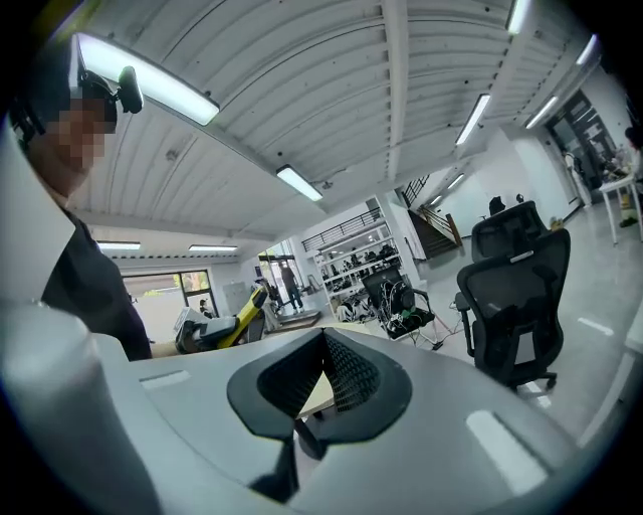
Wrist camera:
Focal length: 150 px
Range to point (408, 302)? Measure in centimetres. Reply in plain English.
The estimated depth of point (408, 302) from the camera is 132.6 cm.
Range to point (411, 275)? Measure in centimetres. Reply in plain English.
The estimated depth of point (411, 275) from the camera is 333.0 cm.
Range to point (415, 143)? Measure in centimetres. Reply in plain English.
The estimated depth of point (415, 143) from the camera is 232.5 cm.
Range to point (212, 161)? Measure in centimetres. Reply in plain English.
The estimated depth of point (212, 161) from the camera is 145.6 cm.
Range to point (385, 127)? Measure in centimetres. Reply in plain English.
The estimated depth of point (385, 127) from the camera is 183.1 cm.
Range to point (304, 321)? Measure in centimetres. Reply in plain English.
The estimated depth of point (304, 321) from the camera is 405.1 cm.
